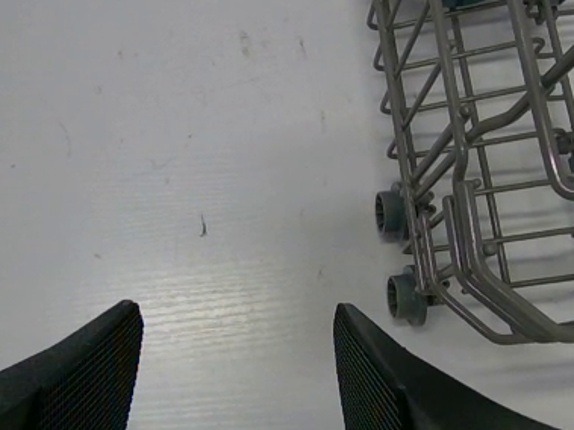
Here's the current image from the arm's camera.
[request] How far is the spot at <174, 342> from where the picture was taken? [metres] No need to be exact. Digits only.
[reply] 0.36
[request] Which would the camera see as farther away: the spot at <412, 406> or the spot at <147, 318>?
[reply] spot at <147, 318>
[request] How far from the camera would you say the spot at <117, 67> is? [metres] No need to be exact. Digits only.
[reply] 0.41
[request] Depth estimate for the spot at <218, 350>, please. [metres] No need to be exact. Digits only.
[reply] 0.36
